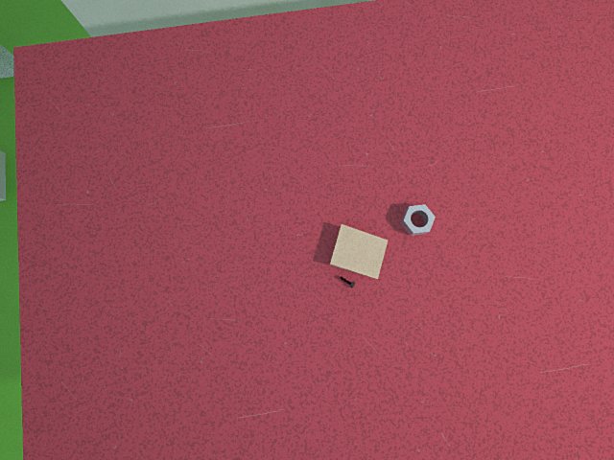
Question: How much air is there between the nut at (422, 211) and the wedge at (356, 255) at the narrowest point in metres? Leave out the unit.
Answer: 0.025

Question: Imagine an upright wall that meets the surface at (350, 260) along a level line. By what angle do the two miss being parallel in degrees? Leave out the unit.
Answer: 74

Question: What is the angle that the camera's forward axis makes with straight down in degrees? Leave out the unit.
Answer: 10

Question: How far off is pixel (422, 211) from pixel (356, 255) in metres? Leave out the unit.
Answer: 0.093

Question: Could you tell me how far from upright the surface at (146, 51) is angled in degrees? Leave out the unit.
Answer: 90

